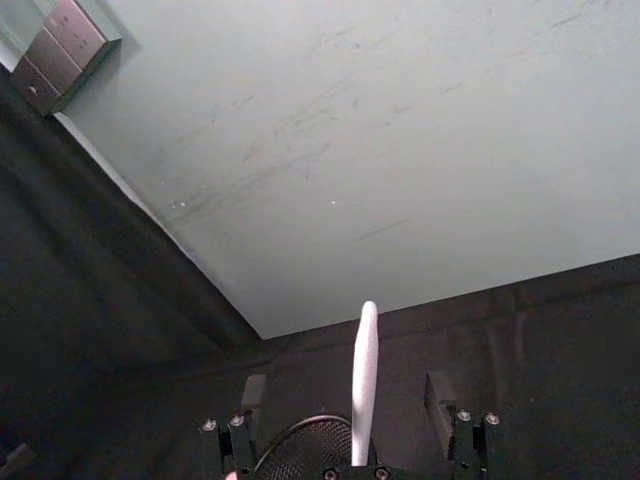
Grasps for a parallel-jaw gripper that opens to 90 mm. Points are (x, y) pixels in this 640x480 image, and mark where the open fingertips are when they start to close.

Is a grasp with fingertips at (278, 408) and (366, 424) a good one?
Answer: No

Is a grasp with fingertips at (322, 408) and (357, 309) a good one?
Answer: No

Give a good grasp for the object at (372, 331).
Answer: [[364, 453], [405, 328]]

